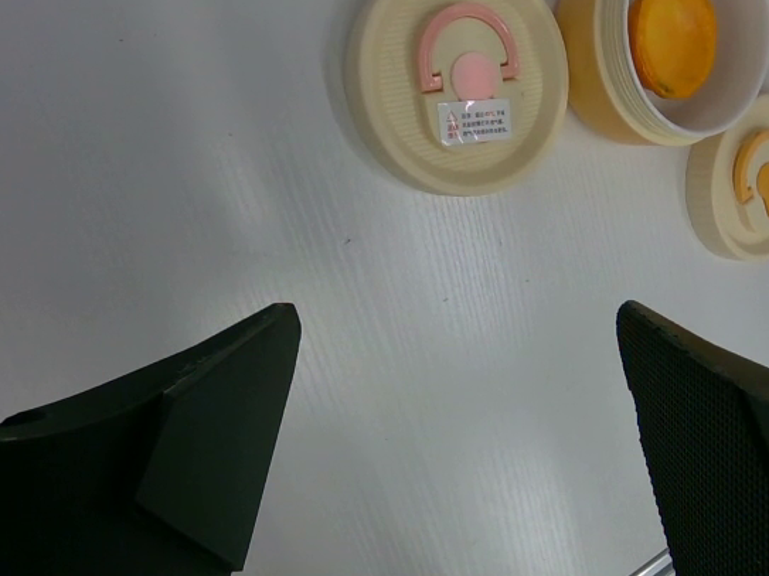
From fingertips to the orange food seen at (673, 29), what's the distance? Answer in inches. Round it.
9 in

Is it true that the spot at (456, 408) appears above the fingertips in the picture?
no

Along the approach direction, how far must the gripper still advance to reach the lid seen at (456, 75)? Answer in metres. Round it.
0.15 m

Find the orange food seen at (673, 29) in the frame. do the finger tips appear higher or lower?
lower

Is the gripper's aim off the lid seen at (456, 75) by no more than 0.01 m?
no

